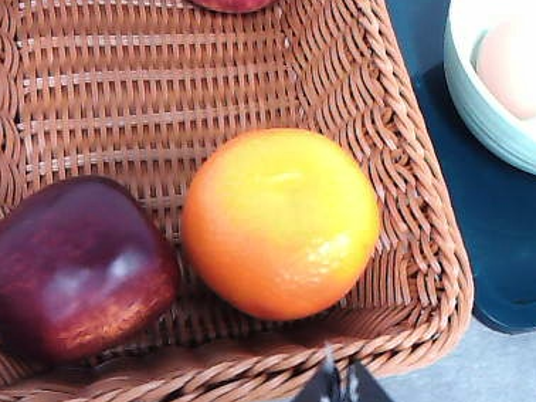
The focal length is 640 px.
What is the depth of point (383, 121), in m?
0.277
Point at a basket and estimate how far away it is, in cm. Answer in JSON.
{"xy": [21, 87], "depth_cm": 29.2}
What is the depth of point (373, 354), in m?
0.223
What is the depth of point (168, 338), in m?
0.262
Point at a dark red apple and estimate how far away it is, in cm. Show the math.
Location: (75, 272)
Edges: (32, 197), (113, 343)
Apparent span = √((113 − 32)² + (343 − 197)²) = 167 px
Physical span ≈ 5.7 cm
Depth = focal length × physical span ÷ apparent span = 640 × 5.7 ÷ 167 = 21.8 cm
